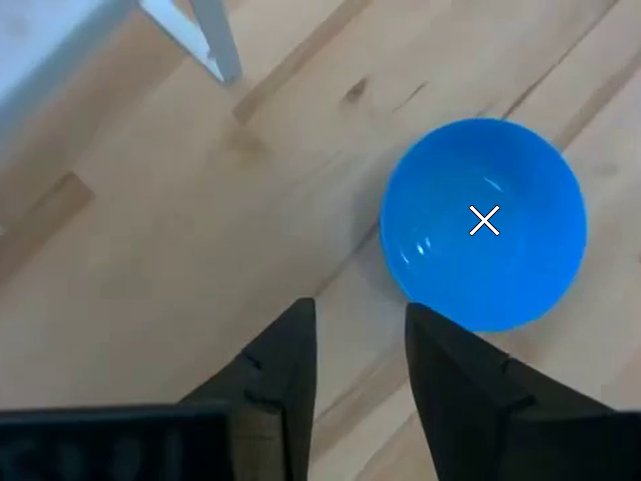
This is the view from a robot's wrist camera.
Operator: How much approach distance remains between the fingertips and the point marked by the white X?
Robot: Approximately 6.8in.
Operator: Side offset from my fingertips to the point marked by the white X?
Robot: My estimate is 3.6in right.
